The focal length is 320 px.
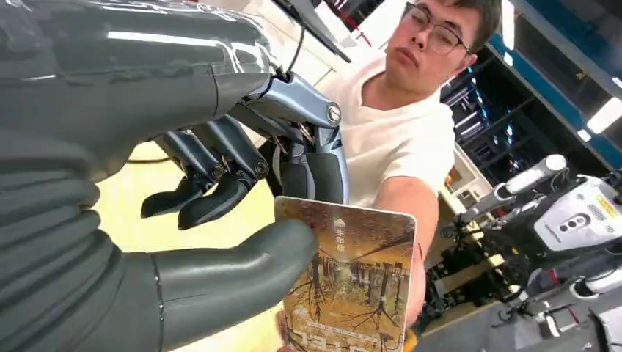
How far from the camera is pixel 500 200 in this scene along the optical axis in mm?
1856

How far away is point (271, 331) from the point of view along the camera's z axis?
1.310 feet

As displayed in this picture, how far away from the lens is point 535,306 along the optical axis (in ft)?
5.816

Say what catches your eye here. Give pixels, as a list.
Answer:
- person (397, 140)
- card (353, 279)

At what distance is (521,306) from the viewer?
183.9cm
